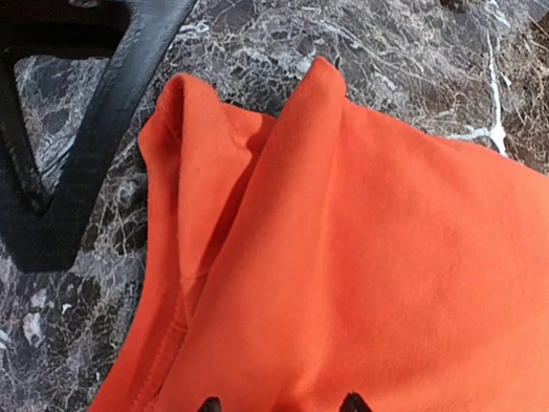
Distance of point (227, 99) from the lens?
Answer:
18.6 centimetres from the camera.
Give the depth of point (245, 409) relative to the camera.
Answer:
Approximately 10.7 centimetres.
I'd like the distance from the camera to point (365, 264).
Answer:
Roughly 13.2 centimetres.
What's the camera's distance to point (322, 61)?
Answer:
Looks like 14.1 centimetres.
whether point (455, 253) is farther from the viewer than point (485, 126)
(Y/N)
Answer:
N
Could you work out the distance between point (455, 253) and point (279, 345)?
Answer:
It comes to 7.6 centimetres.
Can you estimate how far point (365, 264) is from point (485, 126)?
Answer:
Looks like 14.5 centimetres.
